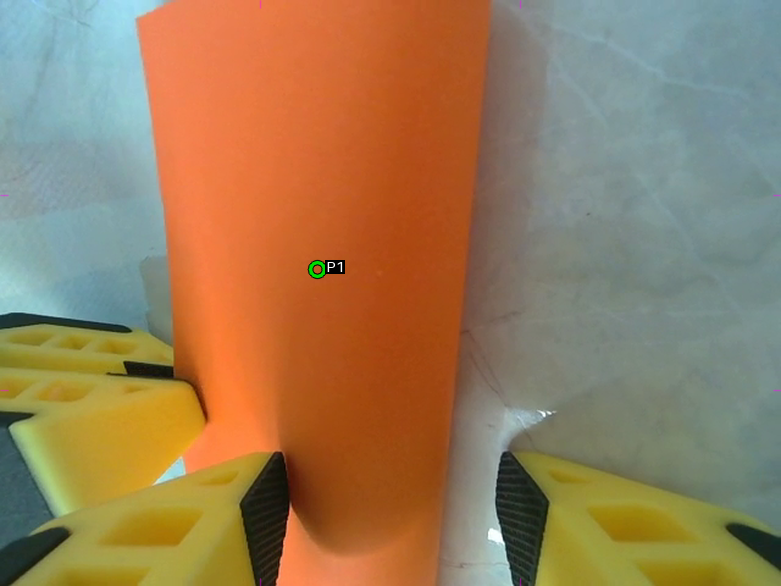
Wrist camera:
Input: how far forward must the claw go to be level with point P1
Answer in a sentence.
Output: The along-axis distance from the fingertips to point P1 works out to 1.5 cm.
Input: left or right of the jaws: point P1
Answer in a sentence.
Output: In this image, point P1 sits on the gripper's left.
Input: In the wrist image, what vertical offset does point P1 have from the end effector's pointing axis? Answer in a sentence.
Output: The vertical component of point P1's offset from the gripper axis, in the wrist image, is 3.7 cm up.
